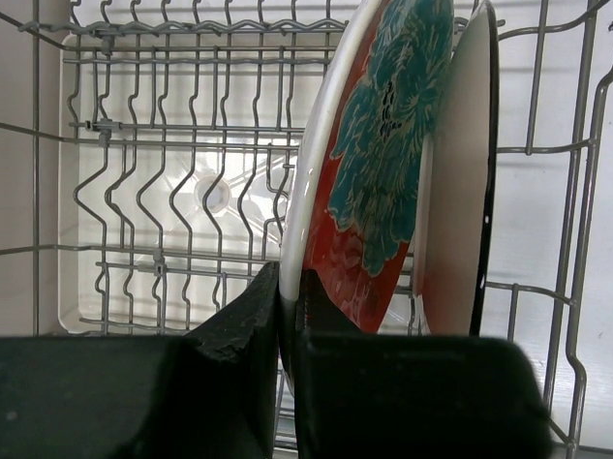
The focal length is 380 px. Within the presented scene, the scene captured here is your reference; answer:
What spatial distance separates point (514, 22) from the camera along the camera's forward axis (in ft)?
1.14

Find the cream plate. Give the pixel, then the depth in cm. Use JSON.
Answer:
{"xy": [451, 218], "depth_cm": 14.1}

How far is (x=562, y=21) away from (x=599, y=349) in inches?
11.93

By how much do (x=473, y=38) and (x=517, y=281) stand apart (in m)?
0.29

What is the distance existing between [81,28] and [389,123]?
1.101 ft

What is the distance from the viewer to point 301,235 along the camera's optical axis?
104 millimetres

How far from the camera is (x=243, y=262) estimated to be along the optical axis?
1.161ft

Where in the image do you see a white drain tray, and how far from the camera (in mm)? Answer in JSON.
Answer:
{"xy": [103, 296], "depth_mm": 371}

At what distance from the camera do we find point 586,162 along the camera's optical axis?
33.9 centimetres

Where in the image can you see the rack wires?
(142, 190)

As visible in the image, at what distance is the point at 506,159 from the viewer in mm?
354

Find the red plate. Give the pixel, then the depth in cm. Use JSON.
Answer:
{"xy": [383, 170], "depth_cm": 16.6}

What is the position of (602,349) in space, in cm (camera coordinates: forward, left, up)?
(35.2, -27.8, -11.2)

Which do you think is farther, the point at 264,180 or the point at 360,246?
the point at 264,180

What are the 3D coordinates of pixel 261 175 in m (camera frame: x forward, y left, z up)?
(0.347, 0.041, 0.049)

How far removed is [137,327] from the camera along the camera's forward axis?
0.37 m

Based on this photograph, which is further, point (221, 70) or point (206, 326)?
point (221, 70)

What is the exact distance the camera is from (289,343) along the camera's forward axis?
0.07 metres

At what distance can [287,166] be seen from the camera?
1.100 ft

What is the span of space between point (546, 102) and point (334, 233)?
31.8 cm

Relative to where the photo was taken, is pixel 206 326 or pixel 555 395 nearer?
pixel 206 326
